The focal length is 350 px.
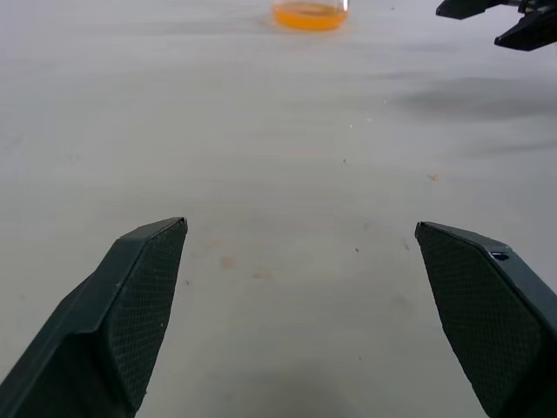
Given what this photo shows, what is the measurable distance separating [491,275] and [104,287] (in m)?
0.076

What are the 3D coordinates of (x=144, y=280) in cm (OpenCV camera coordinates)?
(-2.8, 1.5, 7.1)

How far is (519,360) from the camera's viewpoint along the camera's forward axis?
6.2 centimetres

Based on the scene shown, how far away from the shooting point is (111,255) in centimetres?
7.1

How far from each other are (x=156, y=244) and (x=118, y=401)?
32 mm

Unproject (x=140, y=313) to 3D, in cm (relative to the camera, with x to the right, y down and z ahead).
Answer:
(-2.8, 2.1, 7.0)

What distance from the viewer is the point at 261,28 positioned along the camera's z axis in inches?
14.48

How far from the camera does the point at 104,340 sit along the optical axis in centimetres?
5.7

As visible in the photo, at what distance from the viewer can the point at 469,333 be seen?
7.6cm

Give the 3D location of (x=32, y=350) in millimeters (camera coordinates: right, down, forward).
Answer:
(-40, 23, 54)

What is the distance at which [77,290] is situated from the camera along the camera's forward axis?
2.49 inches

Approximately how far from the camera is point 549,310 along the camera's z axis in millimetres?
60

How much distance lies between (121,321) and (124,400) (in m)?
0.017

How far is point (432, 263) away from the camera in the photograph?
0.095 m

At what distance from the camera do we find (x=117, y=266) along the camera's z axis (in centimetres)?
6.8
